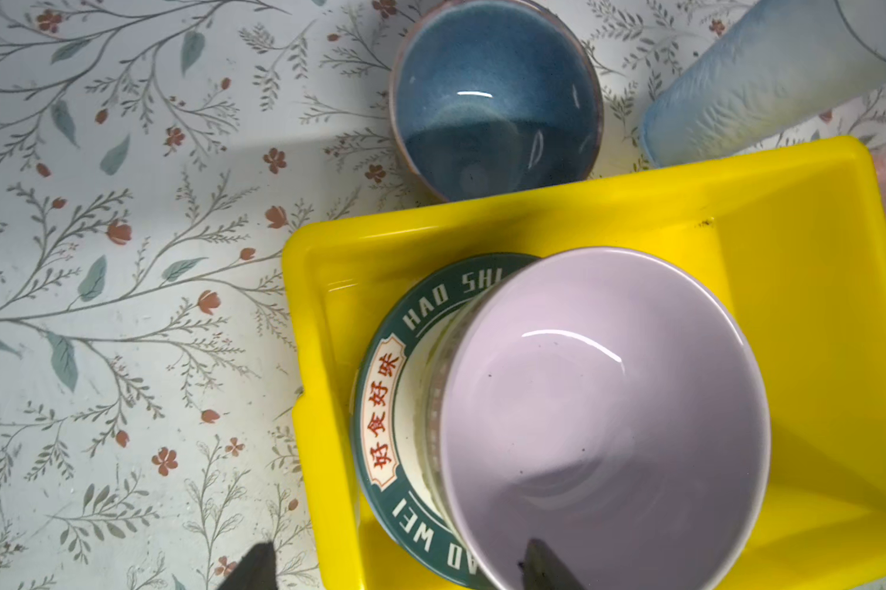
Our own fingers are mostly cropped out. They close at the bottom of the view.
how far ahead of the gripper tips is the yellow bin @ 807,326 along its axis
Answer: ~7.6 inches
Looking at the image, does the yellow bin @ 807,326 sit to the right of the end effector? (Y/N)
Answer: Y
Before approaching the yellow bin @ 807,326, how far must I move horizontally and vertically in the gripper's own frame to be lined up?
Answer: 11.8 inches to the right, then 1.3 inches down
